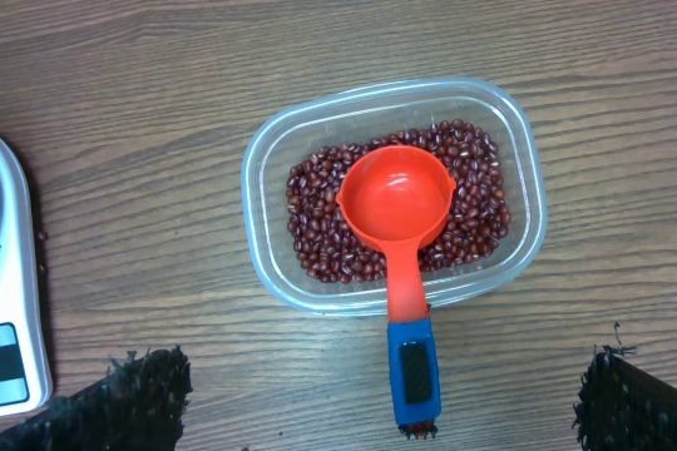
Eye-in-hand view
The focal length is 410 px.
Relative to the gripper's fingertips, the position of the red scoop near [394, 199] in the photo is higher.
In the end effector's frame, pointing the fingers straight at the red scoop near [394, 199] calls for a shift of 1 mm to the right and 20 mm down.
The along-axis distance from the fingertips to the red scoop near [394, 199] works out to 164 mm.
